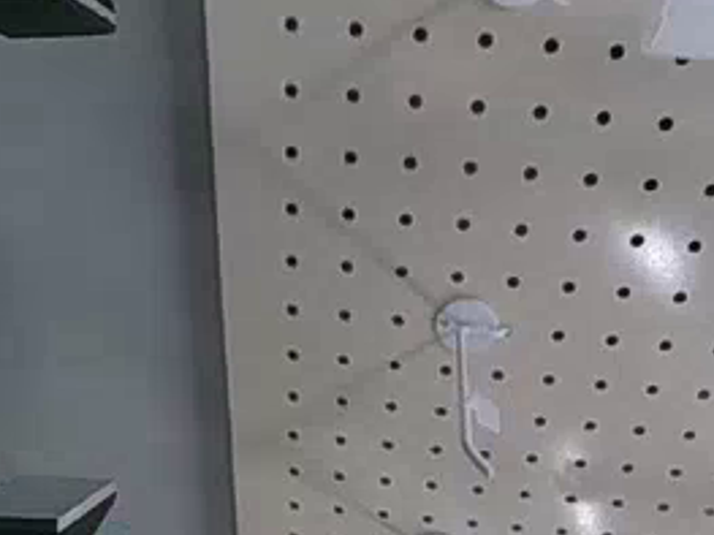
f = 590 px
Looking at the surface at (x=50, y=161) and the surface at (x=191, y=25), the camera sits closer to the surface at (x=191, y=25).
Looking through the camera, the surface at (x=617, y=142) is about 10.3 in away.
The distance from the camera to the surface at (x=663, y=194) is 10.6 in.
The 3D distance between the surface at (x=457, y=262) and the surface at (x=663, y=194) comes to 4.1 in.
